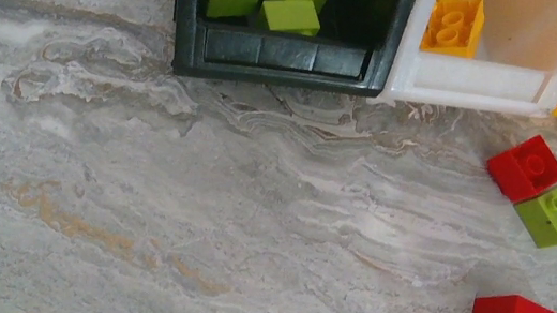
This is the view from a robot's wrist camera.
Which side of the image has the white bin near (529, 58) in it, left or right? Right
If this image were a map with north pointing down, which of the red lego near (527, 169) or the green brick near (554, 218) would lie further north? The green brick
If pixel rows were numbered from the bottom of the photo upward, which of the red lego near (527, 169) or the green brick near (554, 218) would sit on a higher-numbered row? The red lego
